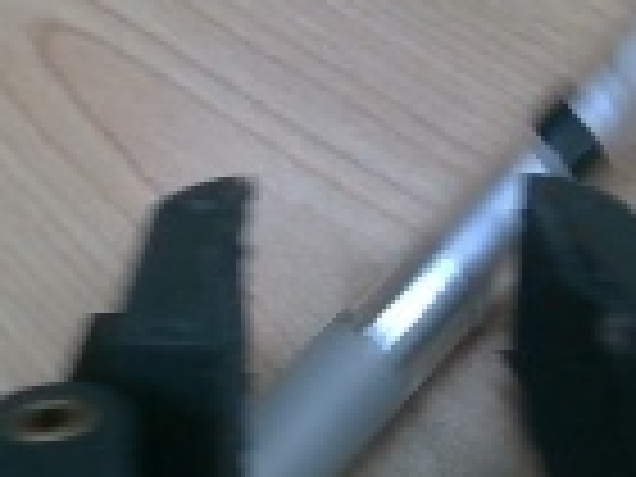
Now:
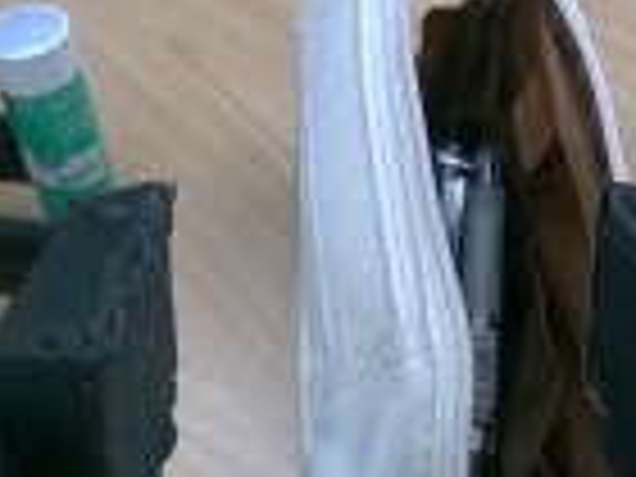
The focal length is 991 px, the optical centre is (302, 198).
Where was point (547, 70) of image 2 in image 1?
out of view
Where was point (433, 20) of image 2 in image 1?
out of view
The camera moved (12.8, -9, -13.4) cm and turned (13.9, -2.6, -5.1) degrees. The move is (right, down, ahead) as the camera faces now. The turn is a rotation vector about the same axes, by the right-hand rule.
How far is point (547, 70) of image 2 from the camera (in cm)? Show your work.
Match in image 1: out of view, so can't triangulate
Depth by eye ≈ 24.8 cm
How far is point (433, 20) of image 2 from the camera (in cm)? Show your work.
Match in image 1: out of view, so can't triangulate
Depth by eye ≈ 32.2 cm
